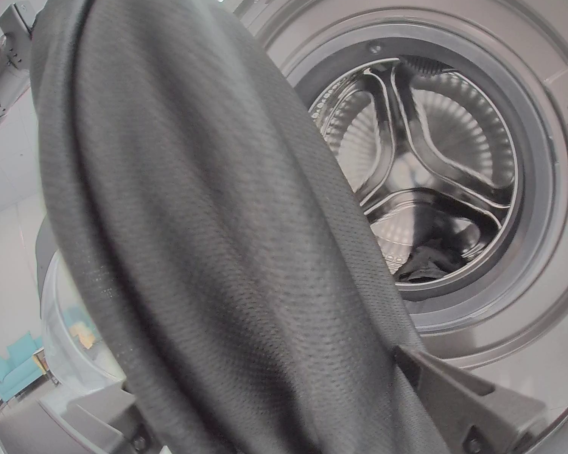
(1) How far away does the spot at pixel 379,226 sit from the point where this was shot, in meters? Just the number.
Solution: 0.472
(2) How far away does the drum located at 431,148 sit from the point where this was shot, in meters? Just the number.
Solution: 0.325
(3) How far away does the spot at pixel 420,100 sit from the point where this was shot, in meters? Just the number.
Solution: 0.321
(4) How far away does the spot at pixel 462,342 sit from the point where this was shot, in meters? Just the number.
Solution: 0.143
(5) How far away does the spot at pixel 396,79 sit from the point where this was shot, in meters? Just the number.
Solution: 0.335
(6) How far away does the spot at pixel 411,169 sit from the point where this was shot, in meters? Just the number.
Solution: 0.366
